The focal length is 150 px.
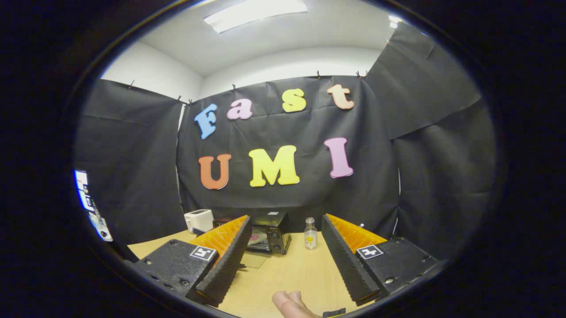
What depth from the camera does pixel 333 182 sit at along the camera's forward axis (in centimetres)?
88.6

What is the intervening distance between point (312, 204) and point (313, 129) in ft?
1.92

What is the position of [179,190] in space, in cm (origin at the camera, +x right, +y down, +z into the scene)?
(-93.8, 28.9, 101.0)

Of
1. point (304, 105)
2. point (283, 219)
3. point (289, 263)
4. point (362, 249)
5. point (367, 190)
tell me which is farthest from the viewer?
point (304, 105)

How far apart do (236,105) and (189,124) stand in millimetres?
504

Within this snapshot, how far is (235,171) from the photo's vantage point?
1.00m

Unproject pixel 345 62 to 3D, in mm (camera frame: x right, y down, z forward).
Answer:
(748, -1380, 1208)

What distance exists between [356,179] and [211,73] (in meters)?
2.59

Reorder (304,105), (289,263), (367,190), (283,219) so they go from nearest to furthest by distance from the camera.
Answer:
(289,263)
(283,219)
(367,190)
(304,105)

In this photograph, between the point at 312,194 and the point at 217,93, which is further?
the point at 217,93

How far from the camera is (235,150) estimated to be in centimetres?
102.6

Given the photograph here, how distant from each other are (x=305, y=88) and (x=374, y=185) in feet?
3.27

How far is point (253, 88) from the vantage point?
1093 mm

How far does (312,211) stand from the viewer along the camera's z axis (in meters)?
0.88

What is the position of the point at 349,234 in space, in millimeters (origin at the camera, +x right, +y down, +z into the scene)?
(59, 75, 104)

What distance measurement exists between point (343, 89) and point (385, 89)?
1.218 feet

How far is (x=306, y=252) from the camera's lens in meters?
0.54

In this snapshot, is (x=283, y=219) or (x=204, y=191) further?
(x=204, y=191)

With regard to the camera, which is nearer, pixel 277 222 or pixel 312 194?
pixel 277 222

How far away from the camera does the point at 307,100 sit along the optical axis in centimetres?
101.3

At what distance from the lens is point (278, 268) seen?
0.41 meters

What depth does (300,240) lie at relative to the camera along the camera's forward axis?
2.275 feet

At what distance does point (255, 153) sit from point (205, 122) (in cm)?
57.9
